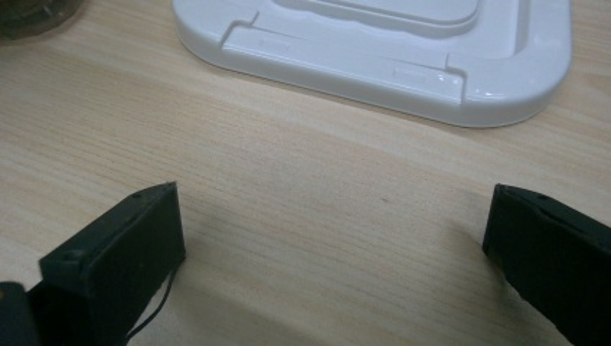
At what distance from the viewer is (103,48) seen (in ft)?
0.449

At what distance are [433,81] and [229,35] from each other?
8.1 centimetres

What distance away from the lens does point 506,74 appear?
0.373 feet

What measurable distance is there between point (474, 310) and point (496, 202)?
0.109 ft

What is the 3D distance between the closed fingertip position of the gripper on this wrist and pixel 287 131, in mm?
27

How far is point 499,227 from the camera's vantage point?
78mm

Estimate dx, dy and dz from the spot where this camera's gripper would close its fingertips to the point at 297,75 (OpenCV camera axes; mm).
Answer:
(-12, -44, 9)

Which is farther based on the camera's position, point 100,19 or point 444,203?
point 100,19

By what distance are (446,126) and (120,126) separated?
0.123 meters

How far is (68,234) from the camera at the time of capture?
0.098m

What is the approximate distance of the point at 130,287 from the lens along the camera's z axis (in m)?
0.060

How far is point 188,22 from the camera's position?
12.7cm

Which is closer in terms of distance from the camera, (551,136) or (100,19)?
(551,136)

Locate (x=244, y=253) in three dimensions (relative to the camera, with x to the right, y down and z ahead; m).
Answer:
(-0.019, 0.025, 0.096)

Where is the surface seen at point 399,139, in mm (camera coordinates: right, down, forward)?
(35, -12, 115)

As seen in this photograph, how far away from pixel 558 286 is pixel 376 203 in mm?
50

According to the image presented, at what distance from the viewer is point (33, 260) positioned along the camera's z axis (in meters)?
0.094

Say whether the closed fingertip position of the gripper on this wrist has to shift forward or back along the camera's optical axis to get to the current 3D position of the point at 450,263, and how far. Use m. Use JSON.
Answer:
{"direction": "back", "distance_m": 0.018}

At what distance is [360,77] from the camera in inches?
4.54

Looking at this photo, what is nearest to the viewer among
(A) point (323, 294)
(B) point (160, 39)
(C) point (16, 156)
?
(A) point (323, 294)

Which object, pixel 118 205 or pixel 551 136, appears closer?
pixel 118 205

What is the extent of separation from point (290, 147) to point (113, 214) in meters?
0.063

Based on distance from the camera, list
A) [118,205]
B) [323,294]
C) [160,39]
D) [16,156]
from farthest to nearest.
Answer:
[160,39], [16,156], [323,294], [118,205]

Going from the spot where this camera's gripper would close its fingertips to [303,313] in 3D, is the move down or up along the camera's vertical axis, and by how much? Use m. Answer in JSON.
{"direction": "down", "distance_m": 0.033}

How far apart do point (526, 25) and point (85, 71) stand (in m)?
0.185

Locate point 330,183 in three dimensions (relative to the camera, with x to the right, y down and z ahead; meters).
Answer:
(0.009, 0.004, 0.106)

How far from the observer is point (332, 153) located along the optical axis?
4.40 inches
